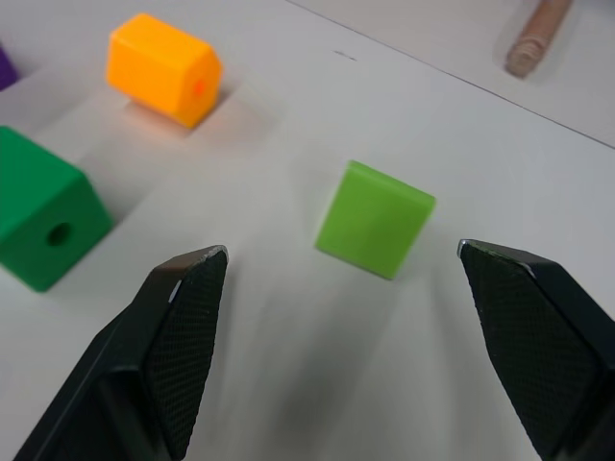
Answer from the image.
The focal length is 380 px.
From where this photo was taken, how far away is the light green block @ <374, 219>? 11 centimeters
Which one is closer to the lens, pixel <114, 116> or pixel <348, 229>, in this image? pixel <348, 229>
Which of pixel <267, 237> or pixel <201, 258> is the shorter distance from the camera? pixel <201, 258>
